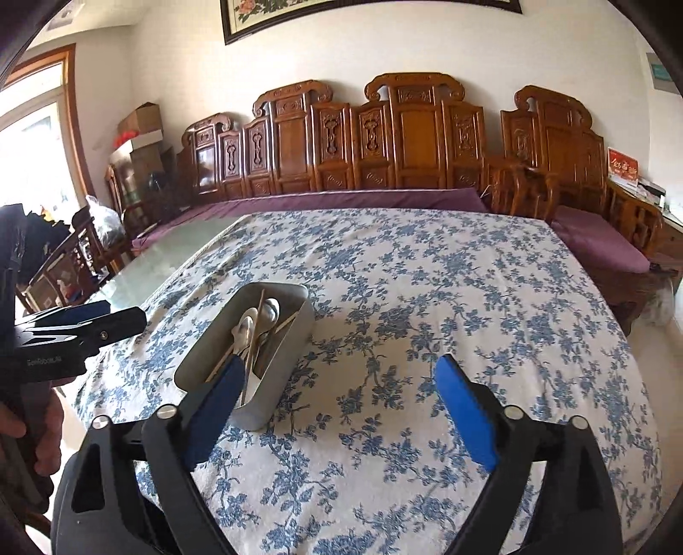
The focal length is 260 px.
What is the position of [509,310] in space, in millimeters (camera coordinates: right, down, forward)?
(266, 34, 349)

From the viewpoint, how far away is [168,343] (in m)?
0.385

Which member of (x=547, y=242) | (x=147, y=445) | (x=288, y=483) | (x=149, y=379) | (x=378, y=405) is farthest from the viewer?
(x=547, y=242)

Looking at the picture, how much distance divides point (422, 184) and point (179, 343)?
49.65 inches

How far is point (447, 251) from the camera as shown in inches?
19.93

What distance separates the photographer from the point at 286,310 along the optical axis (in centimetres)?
41.0

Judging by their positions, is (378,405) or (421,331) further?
(421,331)

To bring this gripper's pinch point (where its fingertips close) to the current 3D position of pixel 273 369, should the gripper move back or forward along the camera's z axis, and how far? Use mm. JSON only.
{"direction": "forward", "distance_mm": 144}

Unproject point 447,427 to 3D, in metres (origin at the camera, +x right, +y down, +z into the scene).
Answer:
(0.112, 0.147, 0.232)

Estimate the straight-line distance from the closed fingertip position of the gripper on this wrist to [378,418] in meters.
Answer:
0.168

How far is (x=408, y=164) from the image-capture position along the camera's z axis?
3.963ft

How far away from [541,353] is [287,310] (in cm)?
38.5

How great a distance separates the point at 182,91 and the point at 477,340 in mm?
2332

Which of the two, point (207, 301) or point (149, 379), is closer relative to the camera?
point (149, 379)

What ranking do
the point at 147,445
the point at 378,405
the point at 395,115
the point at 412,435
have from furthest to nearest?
the point at 395,115
the point at 378,405
the point at 412,435
the point at 147,445

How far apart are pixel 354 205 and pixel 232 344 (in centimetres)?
89.8

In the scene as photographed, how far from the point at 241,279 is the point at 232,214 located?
95.7cm

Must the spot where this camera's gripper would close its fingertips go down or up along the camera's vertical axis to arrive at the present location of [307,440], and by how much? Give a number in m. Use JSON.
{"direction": "down", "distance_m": 0.124}

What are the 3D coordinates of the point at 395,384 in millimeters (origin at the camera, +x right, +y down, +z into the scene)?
(64, 112, 289)

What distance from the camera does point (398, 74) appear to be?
100.0 cm

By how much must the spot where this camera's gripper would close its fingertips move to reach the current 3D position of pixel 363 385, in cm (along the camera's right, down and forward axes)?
(2.6, 7.7, 16.4)

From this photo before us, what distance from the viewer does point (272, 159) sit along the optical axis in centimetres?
141.6

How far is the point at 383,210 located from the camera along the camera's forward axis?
2.358 ft

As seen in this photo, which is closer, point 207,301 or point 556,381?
point 556,381

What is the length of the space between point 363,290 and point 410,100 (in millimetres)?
1190

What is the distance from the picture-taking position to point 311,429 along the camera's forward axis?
253mm

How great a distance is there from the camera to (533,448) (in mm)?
50
